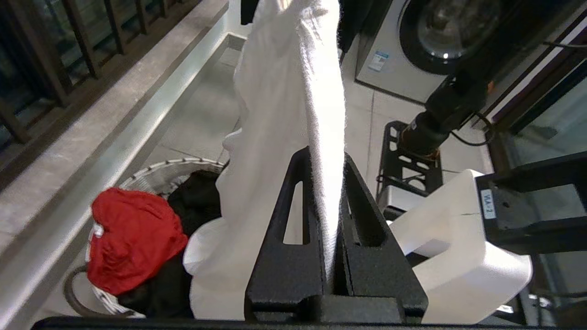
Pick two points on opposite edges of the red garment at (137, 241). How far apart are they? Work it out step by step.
Real span ≈ 18.3 cm
Edges: (135, 287), (141, 191)
Span in pixels = sqrt((141 - 135)^2 + (287 - 191)^2) = 96 px
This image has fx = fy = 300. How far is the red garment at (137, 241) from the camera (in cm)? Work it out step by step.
Distance from the camera = focal length * real span / span in pixels = 300 * 18.3 / 96 = 57.2 cm
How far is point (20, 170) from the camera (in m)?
0.667
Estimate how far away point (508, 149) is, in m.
1.443
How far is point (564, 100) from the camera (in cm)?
131.6
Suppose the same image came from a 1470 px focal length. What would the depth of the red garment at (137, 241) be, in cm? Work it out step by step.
Distance from the camera = focal length * real span / span in pixels = 1470 * 18.3 / 96 = 280.2 cm
